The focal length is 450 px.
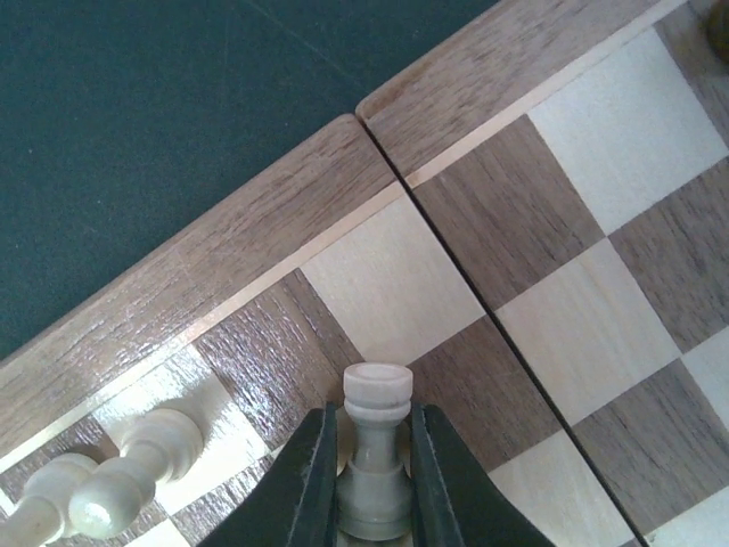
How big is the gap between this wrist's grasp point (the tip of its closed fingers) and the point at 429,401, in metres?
0.01

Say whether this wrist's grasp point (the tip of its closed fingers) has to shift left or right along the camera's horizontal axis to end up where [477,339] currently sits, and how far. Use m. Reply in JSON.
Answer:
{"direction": "right", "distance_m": 0.022}

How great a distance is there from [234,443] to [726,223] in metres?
0.12

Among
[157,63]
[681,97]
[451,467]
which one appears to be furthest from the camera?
[157,63]

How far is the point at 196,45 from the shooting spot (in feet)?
0.38

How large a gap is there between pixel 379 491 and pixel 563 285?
5.6cm

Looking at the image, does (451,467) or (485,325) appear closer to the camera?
(451,467)

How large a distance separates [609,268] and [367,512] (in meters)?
0.07

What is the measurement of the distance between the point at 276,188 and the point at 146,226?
0.05m

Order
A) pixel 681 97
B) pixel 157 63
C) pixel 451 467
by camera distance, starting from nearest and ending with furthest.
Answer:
pixel 451 467 → pixel 681 97 → pixel 157 63

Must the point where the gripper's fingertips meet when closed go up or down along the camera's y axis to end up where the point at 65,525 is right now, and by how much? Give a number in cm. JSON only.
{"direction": "down", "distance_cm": 1.9}

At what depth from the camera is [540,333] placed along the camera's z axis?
0.310ft

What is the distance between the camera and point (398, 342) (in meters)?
0.10

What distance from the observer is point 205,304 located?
0.10 metres

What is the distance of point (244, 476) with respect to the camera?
0.10 meters

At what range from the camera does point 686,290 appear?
0.09 m

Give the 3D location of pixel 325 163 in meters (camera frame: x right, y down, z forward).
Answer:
(-0.007, -0.023, 0.092)

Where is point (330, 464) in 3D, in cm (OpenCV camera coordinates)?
(-0.5, 3.3, 7.8)

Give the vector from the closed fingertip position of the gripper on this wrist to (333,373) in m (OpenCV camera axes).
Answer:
(-0.009, -0.012, 0.002)

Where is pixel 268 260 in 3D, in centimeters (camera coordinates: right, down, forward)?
(-1.9, -0.3, 9.5)

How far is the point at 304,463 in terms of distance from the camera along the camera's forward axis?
0.07 meters

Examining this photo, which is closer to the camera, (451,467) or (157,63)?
(451,467)

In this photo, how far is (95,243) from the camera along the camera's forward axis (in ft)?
0.40

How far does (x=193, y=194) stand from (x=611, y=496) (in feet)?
0.41

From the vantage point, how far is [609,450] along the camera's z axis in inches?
3.80

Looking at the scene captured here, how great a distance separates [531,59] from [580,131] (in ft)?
0.06

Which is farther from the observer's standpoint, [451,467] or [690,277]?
[690,277]
